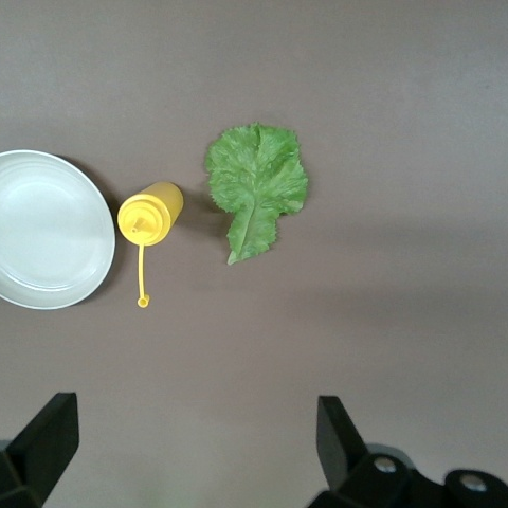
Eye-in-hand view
Prompt: The yellow squeeze bottle: which way does the leaf have to move to get there, right or left?
Response: left

Prompt: Is a 0.5 m forward movement of the gripper going to overshoot the yellow squeeze bottle with the fingertips?
Response: yes

Prompt: Would a 0.8 m advance along the gripper axis move the fingertips beyond the level of the leaf?
Response: yes

